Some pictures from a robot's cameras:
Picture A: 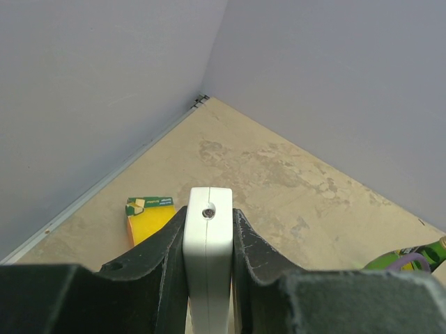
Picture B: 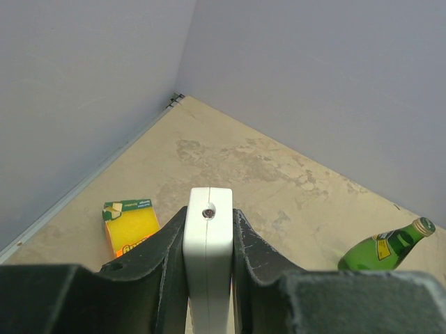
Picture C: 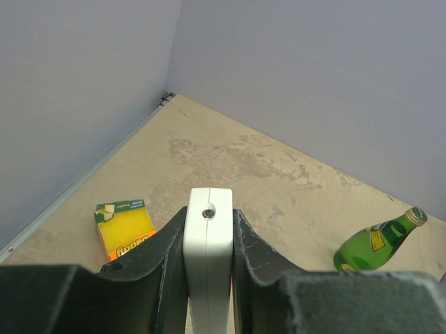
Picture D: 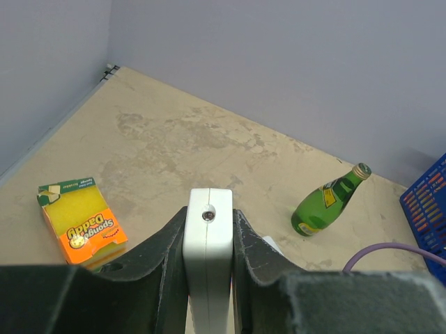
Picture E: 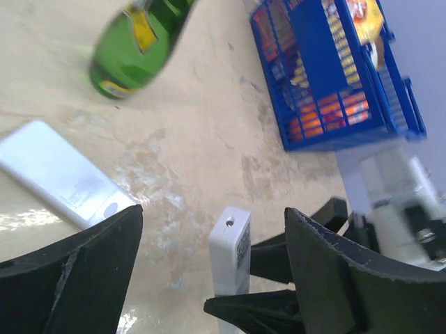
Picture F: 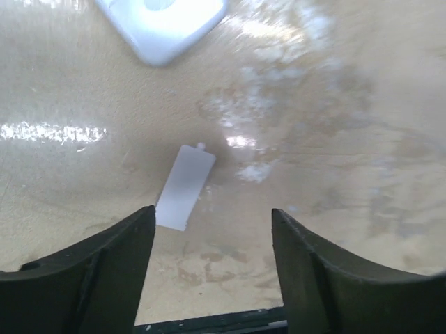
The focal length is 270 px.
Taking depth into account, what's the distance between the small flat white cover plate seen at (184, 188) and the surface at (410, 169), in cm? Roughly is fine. About 19 centimetres
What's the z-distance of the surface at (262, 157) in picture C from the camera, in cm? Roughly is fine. About 69 centimetres
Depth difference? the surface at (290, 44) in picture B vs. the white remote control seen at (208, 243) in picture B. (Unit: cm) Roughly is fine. About 50 centimetres
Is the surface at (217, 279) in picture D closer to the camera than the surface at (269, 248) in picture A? Nope
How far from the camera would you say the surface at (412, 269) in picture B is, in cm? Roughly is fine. About 60 centimetres
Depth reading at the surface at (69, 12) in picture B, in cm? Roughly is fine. About 31 centimetres
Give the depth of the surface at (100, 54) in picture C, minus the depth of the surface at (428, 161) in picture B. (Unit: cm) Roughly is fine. -23 centimetres
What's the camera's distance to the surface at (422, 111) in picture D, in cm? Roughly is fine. About 68 centimetres
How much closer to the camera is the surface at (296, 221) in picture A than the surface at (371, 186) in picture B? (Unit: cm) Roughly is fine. 18 centimetres
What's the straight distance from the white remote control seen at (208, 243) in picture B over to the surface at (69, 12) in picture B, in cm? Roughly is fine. About 35 centimetres
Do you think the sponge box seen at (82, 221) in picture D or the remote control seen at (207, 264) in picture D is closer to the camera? The remote control
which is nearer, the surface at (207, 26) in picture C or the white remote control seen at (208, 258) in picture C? The white remote control seen at (208, 258) in picture C
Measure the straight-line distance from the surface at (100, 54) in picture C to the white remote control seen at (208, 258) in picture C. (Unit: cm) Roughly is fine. About 43 centimetres
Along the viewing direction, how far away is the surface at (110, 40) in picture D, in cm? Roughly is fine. About 66 centimetres
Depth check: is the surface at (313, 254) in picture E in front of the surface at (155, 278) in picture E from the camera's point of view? Yep
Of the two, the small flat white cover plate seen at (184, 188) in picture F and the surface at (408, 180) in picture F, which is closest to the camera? The small flat white cover plate seen at (184, 188) in picture F
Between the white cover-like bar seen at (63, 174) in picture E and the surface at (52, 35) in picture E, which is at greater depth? The surface at (52, 35) in picture E
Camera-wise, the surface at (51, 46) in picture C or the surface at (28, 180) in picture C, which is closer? The surface at (51, 46) in picture C
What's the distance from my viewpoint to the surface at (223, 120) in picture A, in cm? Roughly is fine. About 71 centimetres
